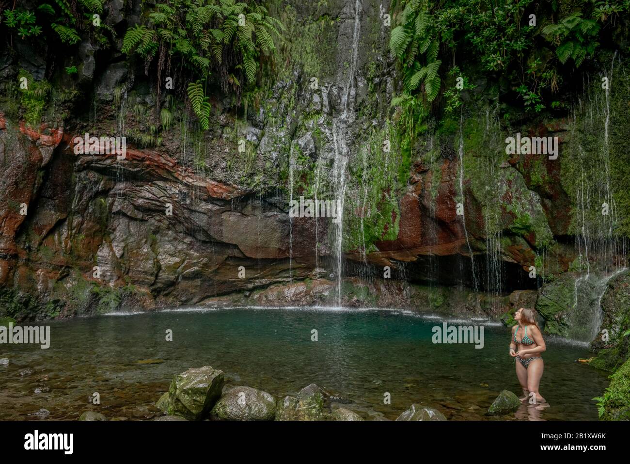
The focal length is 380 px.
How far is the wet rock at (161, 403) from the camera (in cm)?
479.7
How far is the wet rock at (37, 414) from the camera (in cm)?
449.2
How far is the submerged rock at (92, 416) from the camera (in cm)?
420.3
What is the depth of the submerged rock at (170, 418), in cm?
434.4
